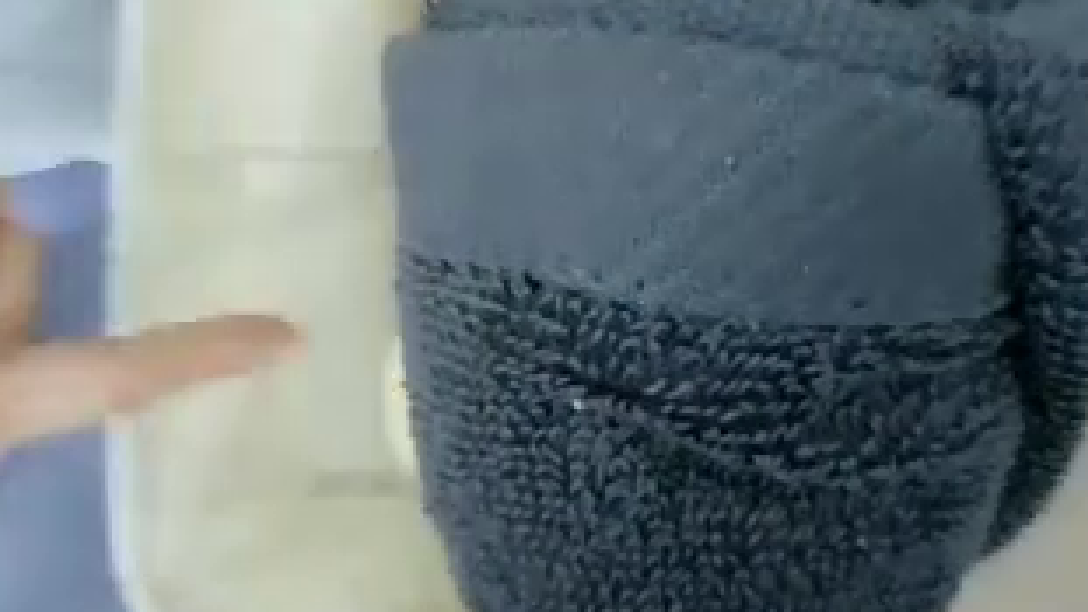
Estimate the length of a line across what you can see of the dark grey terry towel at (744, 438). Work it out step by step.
Physical span ≈ 6.4 cm
Opposite edges: (421, 448), (1079, 429)
Span in pixels = sqrt((1079 - 421)^2 + (448 - 429)^2) = 658 px
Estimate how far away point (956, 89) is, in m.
0.104
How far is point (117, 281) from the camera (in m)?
0.331
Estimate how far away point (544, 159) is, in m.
0.106
